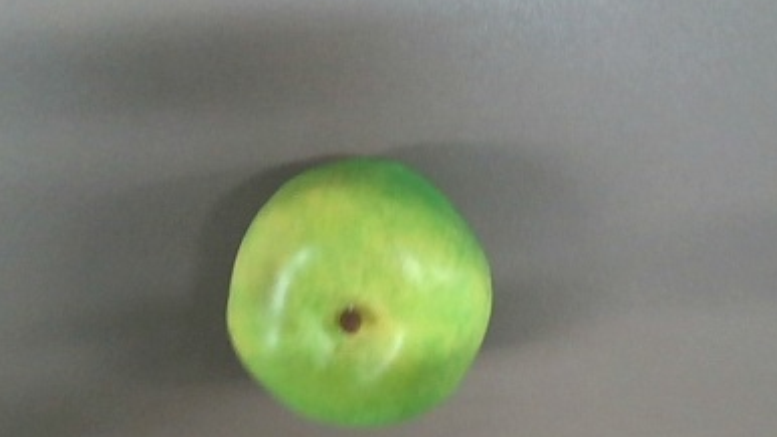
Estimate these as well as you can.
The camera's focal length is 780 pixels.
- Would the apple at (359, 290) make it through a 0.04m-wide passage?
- no
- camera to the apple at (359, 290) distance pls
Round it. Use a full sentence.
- From where the picture was taken, the apple at (359, 290) is about 22cm away.
